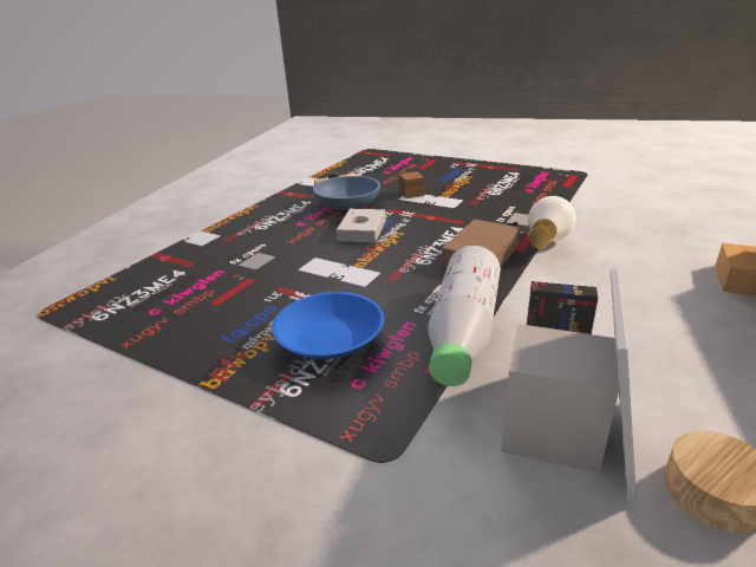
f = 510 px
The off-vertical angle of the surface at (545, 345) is 90 degrees.
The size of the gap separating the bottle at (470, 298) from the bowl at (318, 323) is 4.0 cm.
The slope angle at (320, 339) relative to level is 0 degrees.
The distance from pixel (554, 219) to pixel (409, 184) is 24.1 cm.
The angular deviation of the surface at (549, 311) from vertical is 0 degrees.
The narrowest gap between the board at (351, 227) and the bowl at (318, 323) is 15.2 cm.
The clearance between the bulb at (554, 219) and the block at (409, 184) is 18.7 cm.
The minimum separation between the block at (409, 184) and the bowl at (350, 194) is 3.6 cm.
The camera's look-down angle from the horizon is 30 degrees.
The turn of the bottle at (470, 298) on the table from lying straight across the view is 74 degrees.
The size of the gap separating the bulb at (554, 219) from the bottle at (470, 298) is 8.6 cm.
